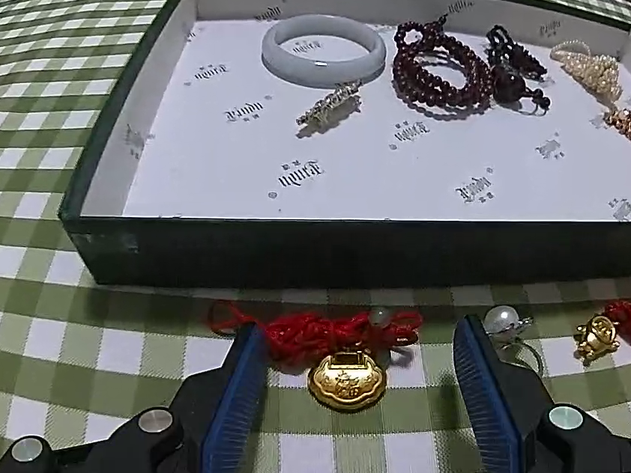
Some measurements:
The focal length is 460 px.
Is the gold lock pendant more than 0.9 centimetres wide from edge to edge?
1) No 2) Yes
2) Yes
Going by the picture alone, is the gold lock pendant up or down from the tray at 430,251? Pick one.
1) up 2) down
2) down
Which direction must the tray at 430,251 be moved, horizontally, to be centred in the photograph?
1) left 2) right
1) left
